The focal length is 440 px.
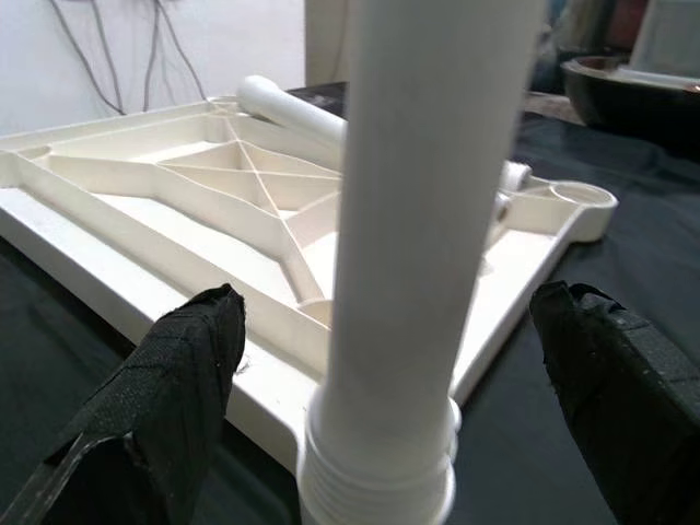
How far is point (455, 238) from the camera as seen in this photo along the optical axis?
0.245 feet

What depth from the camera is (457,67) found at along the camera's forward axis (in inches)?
2.37

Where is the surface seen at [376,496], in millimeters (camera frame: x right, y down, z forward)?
(6, 56, 104)

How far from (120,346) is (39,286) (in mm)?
76

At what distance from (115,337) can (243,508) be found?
0.383 ft

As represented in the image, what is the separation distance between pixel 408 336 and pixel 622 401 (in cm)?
3.7

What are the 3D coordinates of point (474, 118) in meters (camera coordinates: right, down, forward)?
(0.018, -0.021, 0.064)

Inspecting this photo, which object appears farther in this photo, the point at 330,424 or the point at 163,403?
the point at 330,424

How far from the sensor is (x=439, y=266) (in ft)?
0.253

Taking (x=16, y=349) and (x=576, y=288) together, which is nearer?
(x=576, y=288)

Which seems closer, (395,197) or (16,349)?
(395,197)

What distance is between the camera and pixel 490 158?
0.225 ft

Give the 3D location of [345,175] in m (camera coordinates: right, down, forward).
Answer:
(-0.001, -0.015, 0.080)

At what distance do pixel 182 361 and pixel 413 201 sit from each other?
0.149 feet

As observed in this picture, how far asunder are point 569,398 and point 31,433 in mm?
198

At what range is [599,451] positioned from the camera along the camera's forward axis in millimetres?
77

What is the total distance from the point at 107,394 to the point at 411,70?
2.50 inches

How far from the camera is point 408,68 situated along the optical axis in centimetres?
6.2

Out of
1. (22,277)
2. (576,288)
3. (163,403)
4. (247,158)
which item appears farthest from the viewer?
(247,158)

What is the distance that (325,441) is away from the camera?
10.9cm

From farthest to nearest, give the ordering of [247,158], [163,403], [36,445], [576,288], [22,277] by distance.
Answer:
[247,158]
[22,277]
[36,445]
[576,288]
[163,403]

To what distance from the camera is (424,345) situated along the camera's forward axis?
0.086 meters

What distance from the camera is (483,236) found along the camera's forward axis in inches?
3.06
